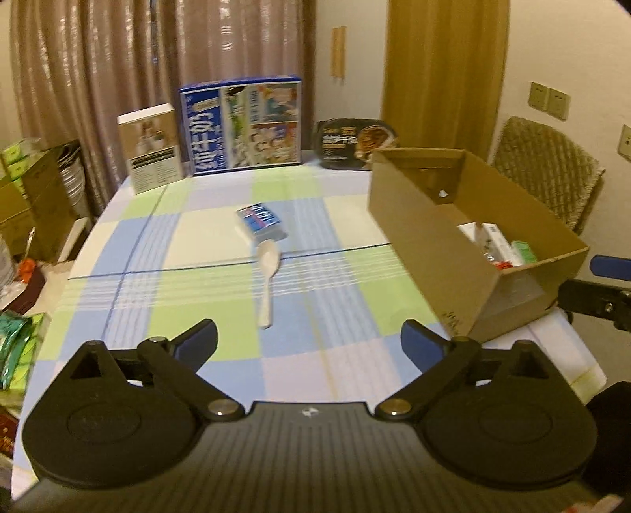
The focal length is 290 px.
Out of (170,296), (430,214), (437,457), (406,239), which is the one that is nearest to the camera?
(437,457)

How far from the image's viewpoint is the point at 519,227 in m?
0.404

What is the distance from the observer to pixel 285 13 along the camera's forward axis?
1.119m

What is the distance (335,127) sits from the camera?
0.662 metres

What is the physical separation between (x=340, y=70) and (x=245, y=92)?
2.035ft

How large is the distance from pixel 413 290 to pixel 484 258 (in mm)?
156

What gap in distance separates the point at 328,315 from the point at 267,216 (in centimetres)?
20.7

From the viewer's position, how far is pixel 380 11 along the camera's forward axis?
0.632m

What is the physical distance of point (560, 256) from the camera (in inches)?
9.78

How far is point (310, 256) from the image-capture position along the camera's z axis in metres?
0.455

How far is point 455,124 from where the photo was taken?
0.860 m

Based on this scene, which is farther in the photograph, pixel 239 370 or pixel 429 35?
pixel 429 35

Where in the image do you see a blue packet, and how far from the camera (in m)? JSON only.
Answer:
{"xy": [261, 221], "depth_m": 0.473}

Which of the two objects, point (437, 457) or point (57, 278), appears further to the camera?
point (57, 278)

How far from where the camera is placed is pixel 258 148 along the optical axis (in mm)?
675

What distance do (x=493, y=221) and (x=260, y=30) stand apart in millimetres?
1409

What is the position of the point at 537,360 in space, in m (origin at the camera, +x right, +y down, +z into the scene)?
(0.073, 0.035, 0.068)

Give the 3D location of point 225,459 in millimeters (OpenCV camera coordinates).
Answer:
(-16, 39, 43)
